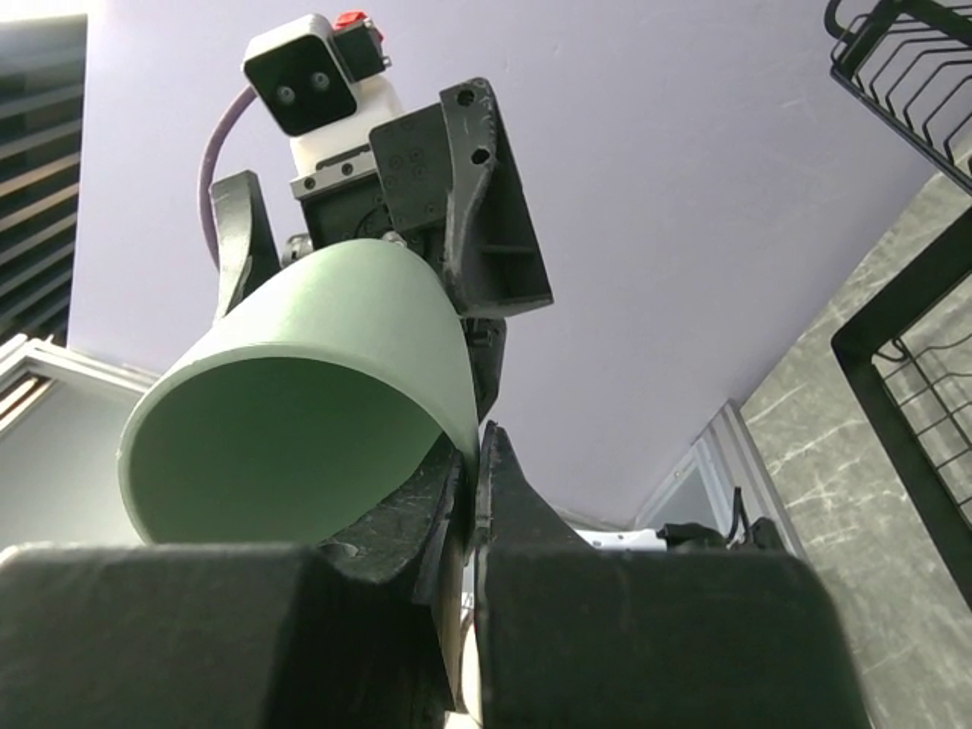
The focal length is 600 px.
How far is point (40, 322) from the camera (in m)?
2.968
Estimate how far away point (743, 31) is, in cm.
57.0
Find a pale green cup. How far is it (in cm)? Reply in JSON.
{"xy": [298, 413], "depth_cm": 17.1}
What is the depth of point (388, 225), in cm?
28.5
